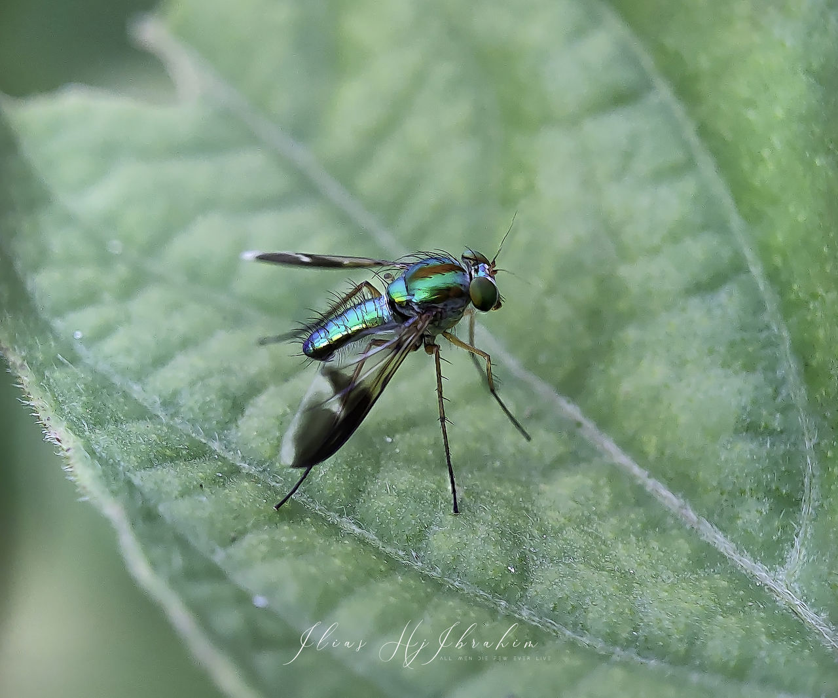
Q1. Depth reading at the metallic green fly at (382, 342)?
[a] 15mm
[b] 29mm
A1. b

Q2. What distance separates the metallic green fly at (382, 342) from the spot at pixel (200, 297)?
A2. 5mm

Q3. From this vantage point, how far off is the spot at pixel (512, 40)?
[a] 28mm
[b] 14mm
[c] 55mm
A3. a

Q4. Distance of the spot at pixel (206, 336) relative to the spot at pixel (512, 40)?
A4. 12mm

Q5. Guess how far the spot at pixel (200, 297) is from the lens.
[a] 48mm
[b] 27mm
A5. b

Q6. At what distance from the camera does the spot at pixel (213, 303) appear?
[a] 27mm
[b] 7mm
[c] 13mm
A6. a

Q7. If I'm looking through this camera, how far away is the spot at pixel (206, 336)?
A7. 26mm

